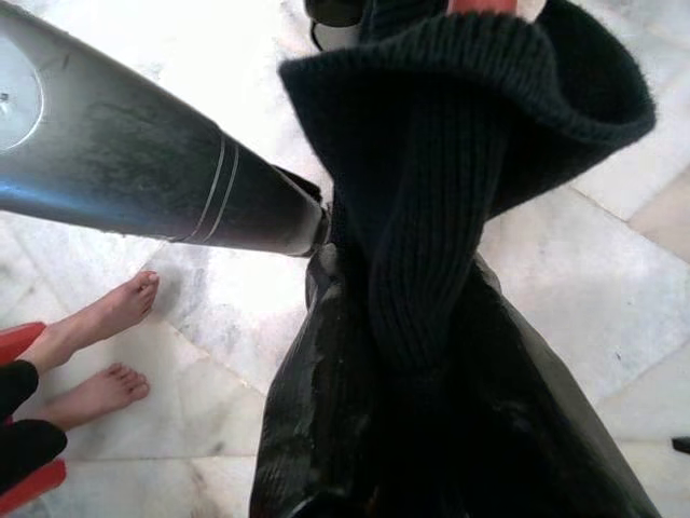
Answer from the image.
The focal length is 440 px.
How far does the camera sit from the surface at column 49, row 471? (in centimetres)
83.0
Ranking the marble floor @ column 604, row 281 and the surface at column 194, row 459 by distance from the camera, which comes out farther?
surface at column 194, row 459
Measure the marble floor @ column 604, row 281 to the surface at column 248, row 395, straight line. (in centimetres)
64.3
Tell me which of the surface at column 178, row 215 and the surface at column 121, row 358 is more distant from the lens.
surface at column 121, row 358
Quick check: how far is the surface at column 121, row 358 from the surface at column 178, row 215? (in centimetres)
76.1
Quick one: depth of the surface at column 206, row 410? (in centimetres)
82.0
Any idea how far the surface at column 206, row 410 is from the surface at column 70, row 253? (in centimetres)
40.8
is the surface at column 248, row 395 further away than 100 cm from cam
No.
